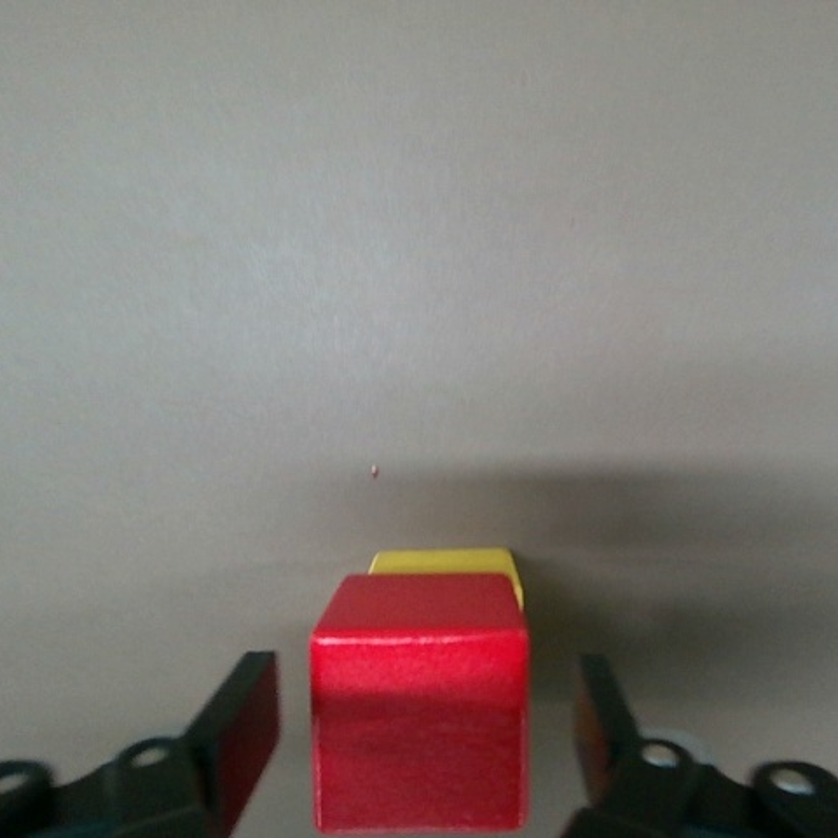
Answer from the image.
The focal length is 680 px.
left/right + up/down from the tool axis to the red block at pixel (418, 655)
Left by 1 millimeter, then up by 14 millimeters.

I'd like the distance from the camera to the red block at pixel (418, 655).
147 millimeters.

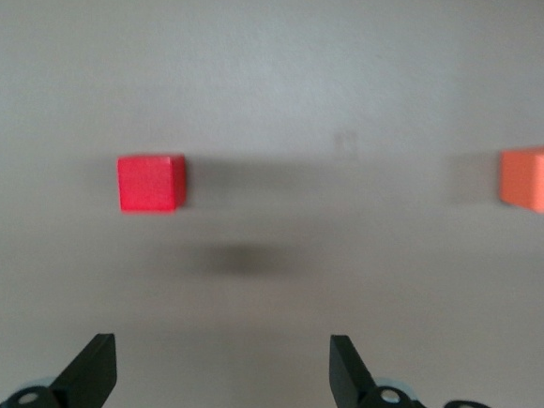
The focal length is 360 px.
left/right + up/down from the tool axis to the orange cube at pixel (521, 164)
Right by 255 millimeters, then up by 85 millimeters.

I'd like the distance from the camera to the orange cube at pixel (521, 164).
320 millimeters.

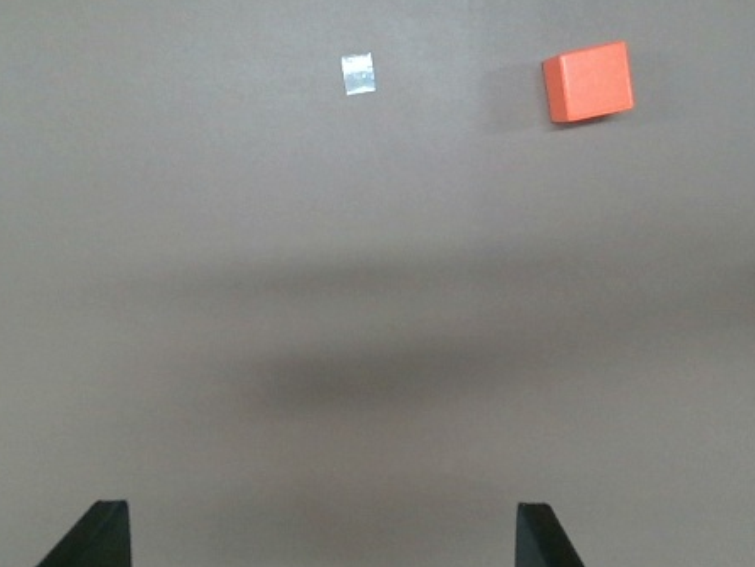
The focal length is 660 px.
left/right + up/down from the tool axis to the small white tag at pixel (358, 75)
Right by 3 millimeters, then up by 186 millimeters.

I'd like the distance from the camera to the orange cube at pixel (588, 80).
482 millimeters.

